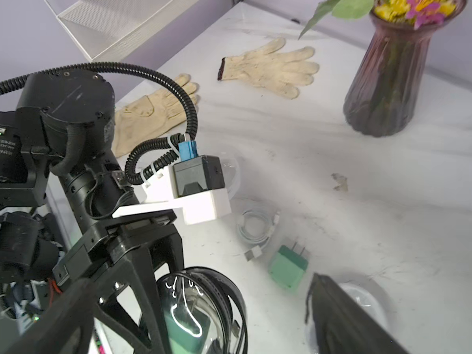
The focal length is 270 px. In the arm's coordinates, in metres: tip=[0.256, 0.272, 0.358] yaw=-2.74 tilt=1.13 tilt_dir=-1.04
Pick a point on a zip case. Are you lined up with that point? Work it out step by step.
Zip case: pixel (234, 323)
Going straight down, the gripper lands at: (249, 328)
Offset right in the picture ~ -0.011 m
Offset up in the picture ~ 0.003 m
Picture right, in the arm's axes = (cos(yaw), sin(yaw)) = (cos(-2.74), sin(-2.74)) = (-0.920, -0.391)
Picture up, in the arm's axes = (-sin(yaw), cos(yaw)) = (0.391, -0.920)
Move = offset right * picture right + offset up * picture up = -0.011 * (-0.920, -0.391) + 0.003 * (0.391, -0.920) = (0.011, 0.002) m
Target = tip + move = (0.256, 0.272) + (0.011, 0.002) = (0.267, 0.274) m
Length of the move = sqrt(0.011**2 + 0.002**2) = 0.011 m
Lined up (within 0.02 m)? 0.011 < 0.02, so yes
